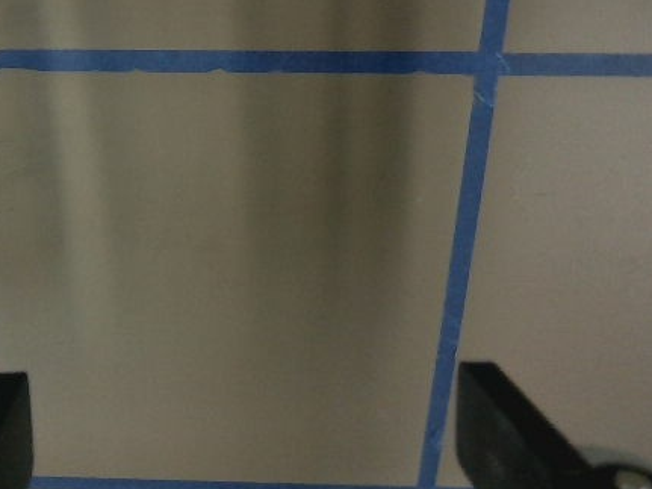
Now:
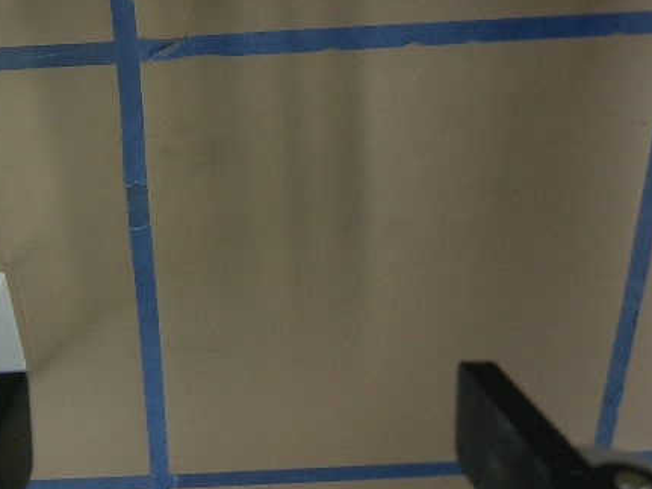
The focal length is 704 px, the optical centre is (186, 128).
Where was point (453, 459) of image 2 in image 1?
[277, 481]
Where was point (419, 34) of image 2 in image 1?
[223, 60]
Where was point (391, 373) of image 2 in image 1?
[211, 390]
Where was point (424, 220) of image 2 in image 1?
[237, 242]
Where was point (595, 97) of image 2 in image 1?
[401, 133]
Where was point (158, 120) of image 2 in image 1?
out of view
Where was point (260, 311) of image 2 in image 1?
[81, 320]
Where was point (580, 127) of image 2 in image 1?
[387, 162]
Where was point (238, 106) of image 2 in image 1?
[50, 120]
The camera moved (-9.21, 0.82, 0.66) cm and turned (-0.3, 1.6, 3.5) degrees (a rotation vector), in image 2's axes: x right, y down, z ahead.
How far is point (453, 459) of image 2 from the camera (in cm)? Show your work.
Match in image 1: (277, 481)
Lens distortion: small
Without the rotation = (277, 481) rotated by (0.3, -1.6, -3.5) degrees = (278, 470)
Disparity in x = 278 - 453 = -175 px
Pixels from centre = 278 - 186 = 92 px
Depth = (focal length * move right - pixels from centre * move ahead) / disparity = (704 * (-9.21) - 92 * 0.66) / (-175) = (-6483.84 - 60.72) / (-175) = -6544.56 / (-175) = 37.4 cm
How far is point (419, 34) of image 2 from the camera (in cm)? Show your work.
Match in image 1: (223, 60)
Lens distortion: small
Without the rotation = (223, 60) rotated by (0.3, -1.6, -3.5) degrees = (199, 55)
Disparity in x = 199 - 419 = -220 px
Pixels from centre = 199 - 186 = 13 px
Depth = (focal length * move right - pixels from centre * move ahead) / disparity = (704 * (-9.21) - 13 * 0.66) / (-220) = (-6483.84 - 8.58) / (-220) = -6492.42 / (-220) = 29.5 cm
